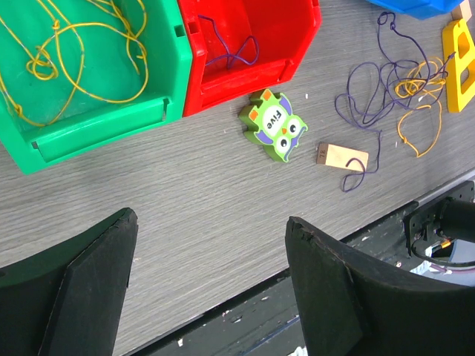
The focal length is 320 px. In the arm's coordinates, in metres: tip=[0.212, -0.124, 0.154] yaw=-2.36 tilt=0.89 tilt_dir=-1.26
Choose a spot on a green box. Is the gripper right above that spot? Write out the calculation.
Green box: pixel (96, 122)
Going straight down, the gripper lands at: (130, 184)
Gap right in the picture ≈ -0.033 m
Gap up in the picture ≈ 0.049 m
Picture right, in the arm's axes = (cos(yaw), sin(yaw)) = (cos(-2.36), sin(-2.36)) = (-0.710, -0.704)
Picture up, in the arm's axes = (-sin(yaw), cos(yaw)) = (0.704, -0.710)
Move = gap right × picture right + gap up × picture up = -0.033 × (-0.710, -0.704) + 0.049 × (0.704, -0.710) = (0.058, -0.012) m
Goal = tip + move = (0.212, -0.124) + (0.058, -0.012) = (0.270, -0.136) m
Distance to move = √(0.058² + (-0.012)²) = 0.059 m
Lined up (within 0.02 m)? 0.059 ≥ 0.02, so no
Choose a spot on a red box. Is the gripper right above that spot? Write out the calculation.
Red box: pixel (282, 22)
Going straight down, the gripper lands at: (130, 184)
Gap right in the picture ≈ 0.125 m
Gap up in the picture ≈ 0.140 m
Picture right, in the arm's axes = (cos(yaw), sin(yaw)) = (cos(-2.36), sin(-2.36)) = (-0.710, -0.704)
Picture up, in the arm's axes = (-sin(yaw), cos(yaw)) = (0.704, -0.710)
Move = gap right × picture right + gap up × picture up = 0.125 × (-0.710, -0.704) + 0.140 × (0.704, -0.710) = (0.010, -0.187) m
Goal = tip + move = (0.212, -0.124) + (0.010, -0.187) = (0.222, -0.311) m
Distance to move = √(0.010² + (-0.187)²) = 0.187 m
Lined up (within 0.02 m)? 0.187 ≥ 0.02, so no
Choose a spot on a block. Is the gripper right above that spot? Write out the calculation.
Block: pixel (335, 156)
Going straight down, the gripper lands at: (130, 184)
Gap right in the picture ≈ 0.236 m
Gap up in the picture ≈ 0.021 m
Picture right, in the arm's axes = (cos(yaw), sin(yaw)) = (cos(-2.36), sin(-2.36)) = (-0.710, -0.704)
Picture up, in the arm's axes = (-sin(yaw), cos(yaw)) = (0.704, -0.710)
Move = gap right × picture right + gap up × picture up = 0.236 × (-0.710, -0.704) + 0.021 × (0.704, -0.710) = (-0.153, -0.181) m
Goal = tip + move = (0.212, -0.124) + (-0.153, -0.181) = (0.059, -0.305) m
Distance to move = √((-0.153)² + (-0.181)²) = 0.237 m
Lined up (within 0.02 m)? 0.237 ≥ 0.02, so no
